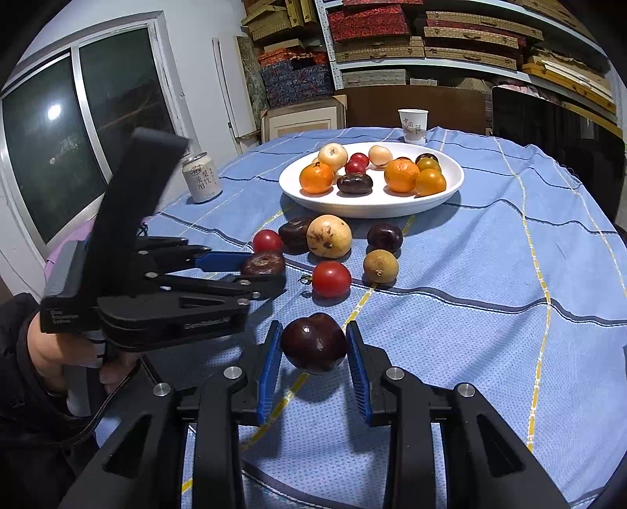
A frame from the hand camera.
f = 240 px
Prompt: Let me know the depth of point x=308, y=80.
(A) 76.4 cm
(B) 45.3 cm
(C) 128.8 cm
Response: C

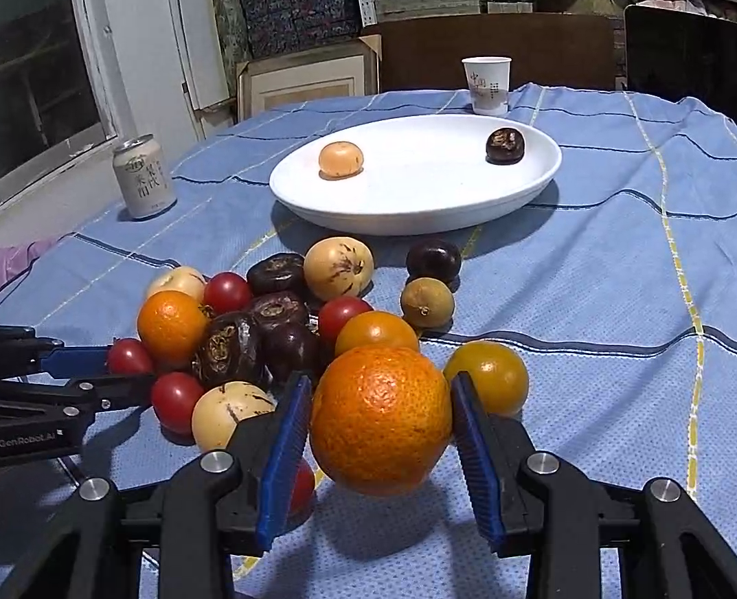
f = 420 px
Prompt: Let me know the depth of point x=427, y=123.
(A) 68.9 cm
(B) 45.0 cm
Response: B

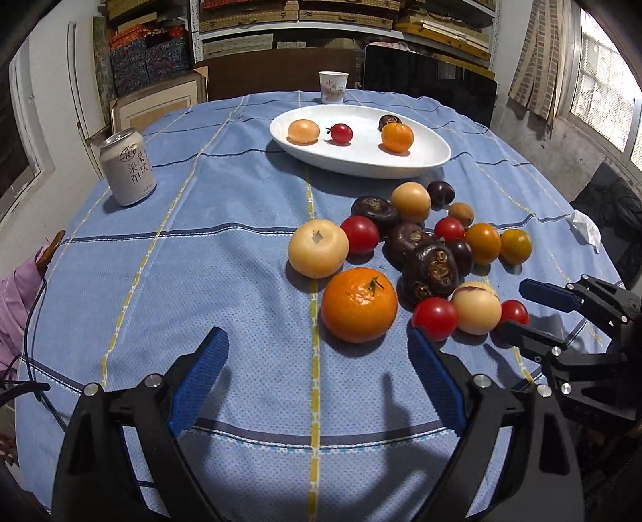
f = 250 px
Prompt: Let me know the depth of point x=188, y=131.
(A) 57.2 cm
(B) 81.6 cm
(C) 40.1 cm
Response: C

